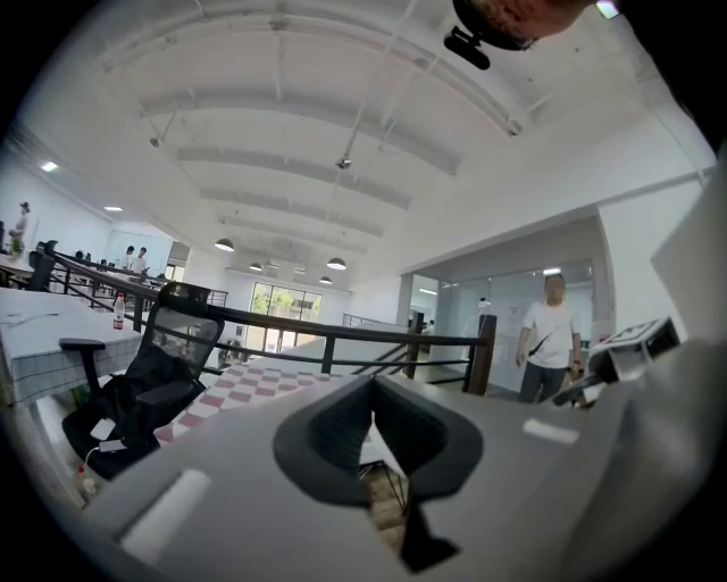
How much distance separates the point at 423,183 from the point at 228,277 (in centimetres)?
658.5

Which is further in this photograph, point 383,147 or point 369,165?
point 369,165

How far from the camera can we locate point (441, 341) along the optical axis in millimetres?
1367

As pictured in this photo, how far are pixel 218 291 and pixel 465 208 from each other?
23.394 feet

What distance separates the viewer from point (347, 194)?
3530mm

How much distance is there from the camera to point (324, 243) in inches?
207.92

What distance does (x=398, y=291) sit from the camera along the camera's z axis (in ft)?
13.498

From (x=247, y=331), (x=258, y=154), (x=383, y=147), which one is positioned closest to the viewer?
(x=383, y=147)

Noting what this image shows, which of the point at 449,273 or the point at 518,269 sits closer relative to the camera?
the point at 518,269

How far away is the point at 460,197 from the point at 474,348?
2.094 meters

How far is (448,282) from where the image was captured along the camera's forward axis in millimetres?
4785

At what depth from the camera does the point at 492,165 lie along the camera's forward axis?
1.606 m

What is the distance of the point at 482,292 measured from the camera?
376.3 centimetres

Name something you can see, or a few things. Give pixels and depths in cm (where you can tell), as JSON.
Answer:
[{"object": "white shirt", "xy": [553, 340]}, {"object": "table", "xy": [256, 387], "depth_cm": 60.2}]

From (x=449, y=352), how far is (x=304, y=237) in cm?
536.8

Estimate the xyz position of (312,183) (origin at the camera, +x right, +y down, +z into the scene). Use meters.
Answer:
(-1.164, -2.353, 3.286)

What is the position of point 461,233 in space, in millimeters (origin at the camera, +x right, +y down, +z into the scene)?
(1318, -800, 2127)

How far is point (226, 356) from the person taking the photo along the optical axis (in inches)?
192.35
